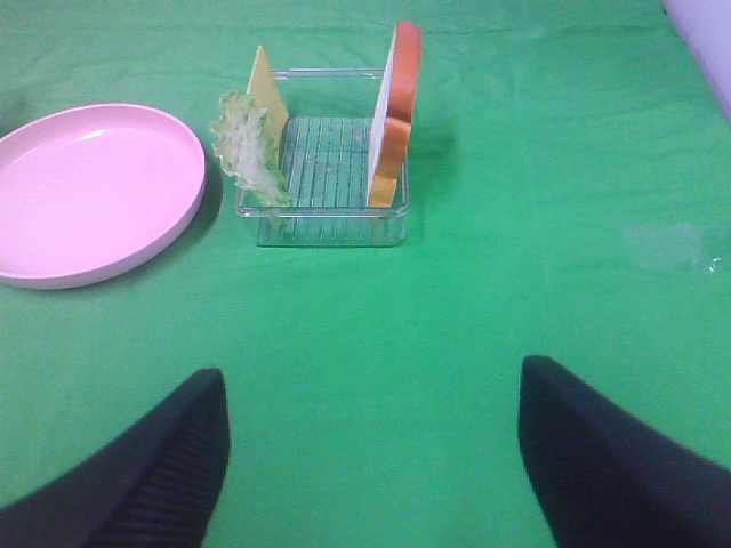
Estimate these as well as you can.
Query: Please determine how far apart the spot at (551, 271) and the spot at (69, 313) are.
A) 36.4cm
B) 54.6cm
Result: A
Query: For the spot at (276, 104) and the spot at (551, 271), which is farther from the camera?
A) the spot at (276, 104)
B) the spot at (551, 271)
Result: A
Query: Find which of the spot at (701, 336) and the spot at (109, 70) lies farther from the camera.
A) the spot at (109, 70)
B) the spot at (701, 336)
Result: A
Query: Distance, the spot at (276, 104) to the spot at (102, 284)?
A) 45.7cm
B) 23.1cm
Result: B
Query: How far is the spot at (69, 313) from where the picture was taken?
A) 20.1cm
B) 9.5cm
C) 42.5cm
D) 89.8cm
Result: C
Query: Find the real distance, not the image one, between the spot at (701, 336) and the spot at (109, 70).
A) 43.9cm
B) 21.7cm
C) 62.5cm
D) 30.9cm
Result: C
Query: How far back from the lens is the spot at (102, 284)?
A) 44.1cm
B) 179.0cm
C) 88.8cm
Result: A
